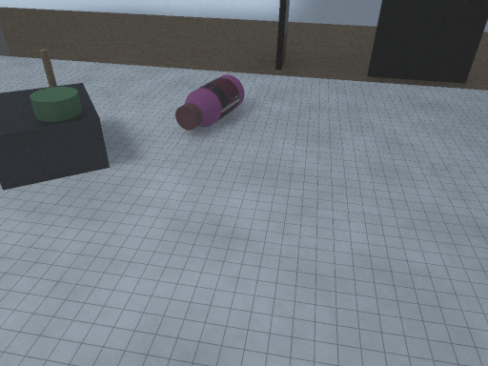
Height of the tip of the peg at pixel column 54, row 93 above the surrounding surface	1.9 centimeters
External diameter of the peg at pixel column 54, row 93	4.2 centimeters
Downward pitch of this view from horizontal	33°
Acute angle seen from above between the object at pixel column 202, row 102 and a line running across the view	63°
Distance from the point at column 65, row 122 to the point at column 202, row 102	15.7 centimeters
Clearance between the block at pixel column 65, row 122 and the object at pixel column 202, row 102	8.9 centimeters
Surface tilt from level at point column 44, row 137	90°
